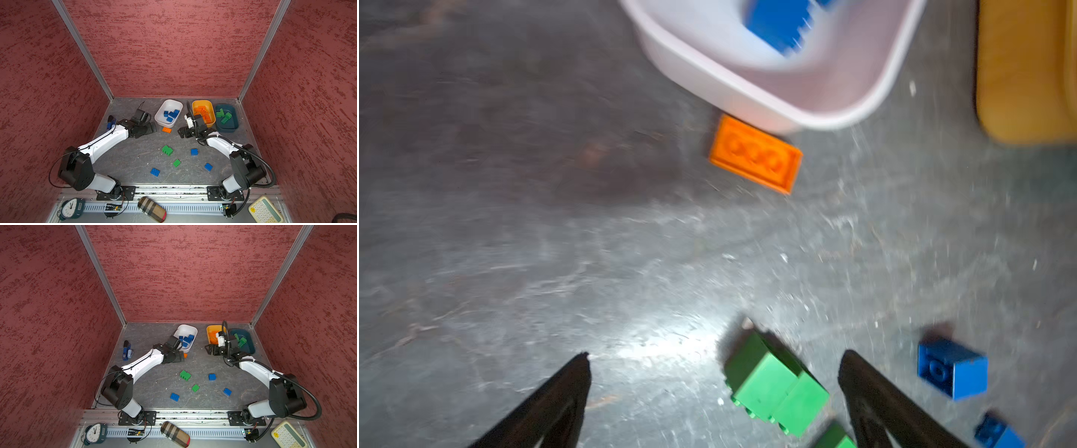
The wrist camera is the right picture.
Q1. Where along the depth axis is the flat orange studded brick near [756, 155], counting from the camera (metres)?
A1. 0.189 metres

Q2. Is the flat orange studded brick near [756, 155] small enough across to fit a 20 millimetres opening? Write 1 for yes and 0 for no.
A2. 0

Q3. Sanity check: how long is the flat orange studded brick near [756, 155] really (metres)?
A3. 0.068 metres

